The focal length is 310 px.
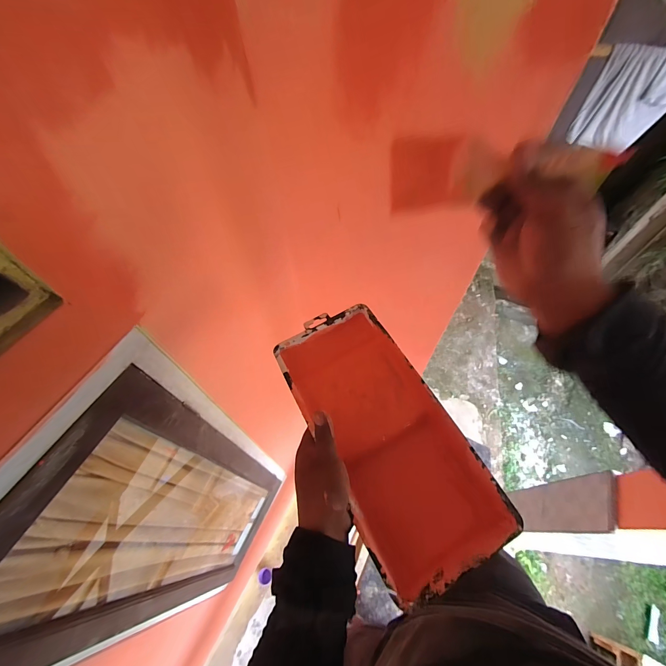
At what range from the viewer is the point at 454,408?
227.0cm

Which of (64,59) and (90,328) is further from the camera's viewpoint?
(90,328)

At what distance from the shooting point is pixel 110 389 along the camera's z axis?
0.448 meters

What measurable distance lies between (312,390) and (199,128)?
40.0 centimetres

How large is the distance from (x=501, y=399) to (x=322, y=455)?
7.917 ft

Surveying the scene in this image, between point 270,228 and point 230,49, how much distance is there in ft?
0.923

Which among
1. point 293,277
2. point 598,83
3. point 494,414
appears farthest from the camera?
point 494,414

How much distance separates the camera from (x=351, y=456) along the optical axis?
0.390 meters

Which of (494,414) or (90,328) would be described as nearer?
(90,328)

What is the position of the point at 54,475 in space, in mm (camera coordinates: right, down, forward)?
(-374, 191, 414)

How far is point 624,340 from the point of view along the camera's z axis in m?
0.243

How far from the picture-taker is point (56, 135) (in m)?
0.292

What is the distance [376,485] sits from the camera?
0.386 meters

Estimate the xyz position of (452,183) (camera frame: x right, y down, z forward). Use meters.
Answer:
(0.107, -0.133, 0.277)

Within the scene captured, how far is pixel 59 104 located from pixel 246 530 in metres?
1.487

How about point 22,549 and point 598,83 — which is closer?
point 22,549

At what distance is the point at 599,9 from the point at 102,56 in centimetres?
45.1

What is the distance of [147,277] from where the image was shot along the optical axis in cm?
45.3

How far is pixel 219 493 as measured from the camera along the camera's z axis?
1747 mm

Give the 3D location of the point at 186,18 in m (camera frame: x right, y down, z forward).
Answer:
(-0.168, -0.362, 0.356)

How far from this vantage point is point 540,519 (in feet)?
4.385

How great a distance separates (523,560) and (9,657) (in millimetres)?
2182

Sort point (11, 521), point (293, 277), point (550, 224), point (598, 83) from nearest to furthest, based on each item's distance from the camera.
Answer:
point (550, 224)
point (11, 521)
point (293, 277)
point (598, 83)
